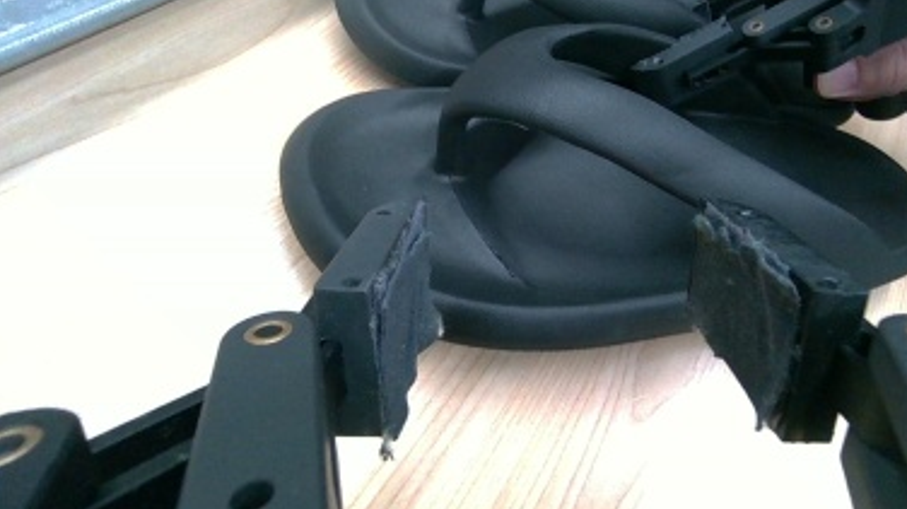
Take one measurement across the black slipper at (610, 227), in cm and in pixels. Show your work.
Actual span ~ 11.0 cm
Edge pixels: (571, 28), (633, 337)
Span in the image = sqrt((633 - 571)**2 + (337 - 28)**2) = 315 px
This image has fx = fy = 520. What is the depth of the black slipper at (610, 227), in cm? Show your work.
Depth = focal length * actual span / span in the image = 520 * 11.0 / 315 = 18.2 cm
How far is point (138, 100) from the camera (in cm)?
18.9
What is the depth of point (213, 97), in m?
0.198
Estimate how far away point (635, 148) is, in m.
0.150
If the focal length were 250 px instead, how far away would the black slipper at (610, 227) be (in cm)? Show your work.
Depth = focal length * actual span / span in the image = 250 * 11.0 / 315 = 8.7 cm
